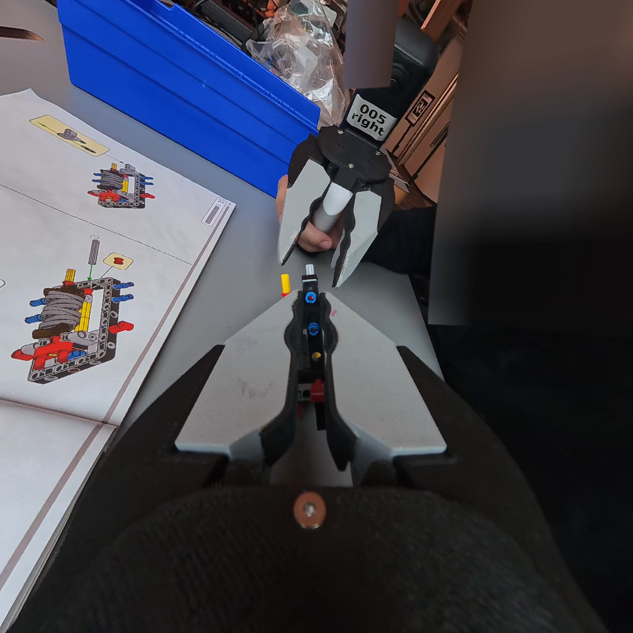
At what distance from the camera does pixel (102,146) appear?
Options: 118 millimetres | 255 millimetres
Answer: 255 millimetres
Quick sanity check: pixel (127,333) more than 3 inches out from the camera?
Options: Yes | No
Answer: Yes
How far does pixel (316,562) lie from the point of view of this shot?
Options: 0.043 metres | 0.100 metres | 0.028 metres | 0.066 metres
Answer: 0.043 metres
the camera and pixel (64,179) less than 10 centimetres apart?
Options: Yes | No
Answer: No
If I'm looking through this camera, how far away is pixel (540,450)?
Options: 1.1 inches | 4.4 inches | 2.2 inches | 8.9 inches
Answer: 8.9 inches
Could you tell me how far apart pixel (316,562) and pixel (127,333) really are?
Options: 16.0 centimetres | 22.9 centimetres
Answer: 16.0 centimetres
